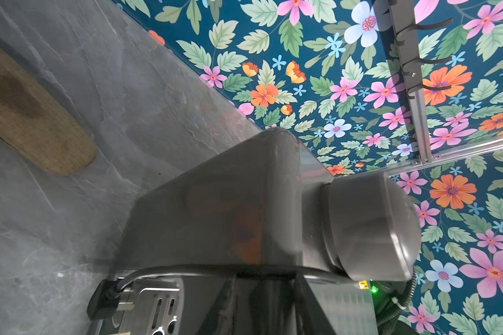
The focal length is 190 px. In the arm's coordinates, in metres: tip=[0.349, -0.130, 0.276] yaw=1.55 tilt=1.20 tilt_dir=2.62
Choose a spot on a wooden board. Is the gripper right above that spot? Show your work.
Wooden board: pixel (38, 125)
Where the gripper would land: (263, 284)
Gap right in the picture ≈ -0.115 m
Gap up in the picture ≈ 0.142 m
Picture right, in the arm's axes = (cos(yaw), sin(yaw)) = (cos(1.55), sin(1.55)) = (0.021, 1.000)
Picture up, in the arm's axes = (-sin(yaw), cos(yaw)) = (-1.000, 0.021)
Move = gap right · picture right + gap up · picture up = -0.115 · (0.021, 1.000) + 0.142 · (-1.000, 0.021) = (-0.144, -0.112) m
New position = tip + move = (0.349, -0.130) + (-0.144, -0.112) = (0.205, -0.242) m
Length of the move = √((-0.144)² + (-0.112)²) = 0.182 m
Lined up (within 0.02 m)? 0.182 ≥ 0.02, so no
